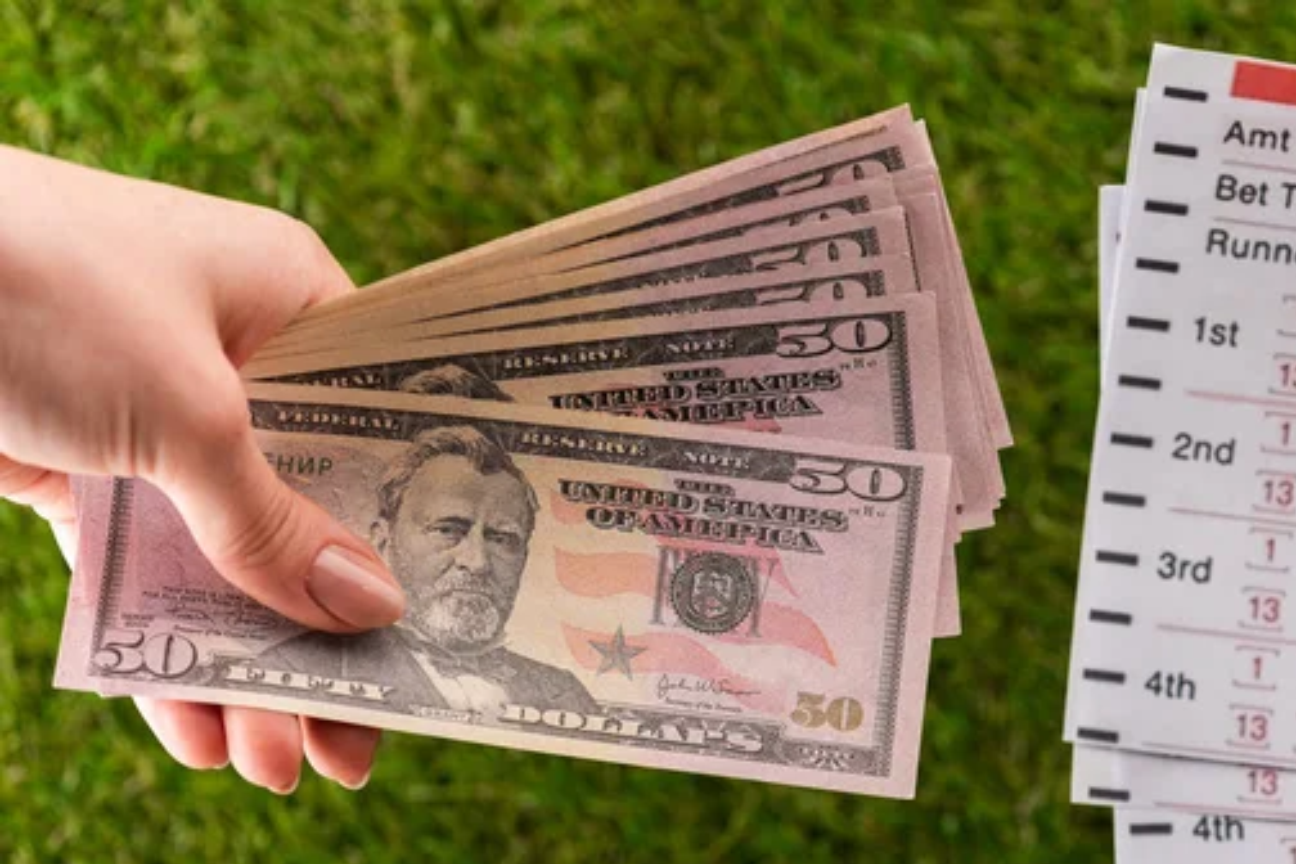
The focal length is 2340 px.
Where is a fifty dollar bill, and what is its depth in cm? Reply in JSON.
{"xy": [559, 592], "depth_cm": 42.4}
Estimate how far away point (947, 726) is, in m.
0.519
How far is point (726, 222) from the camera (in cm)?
42.1
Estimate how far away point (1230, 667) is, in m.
0.419
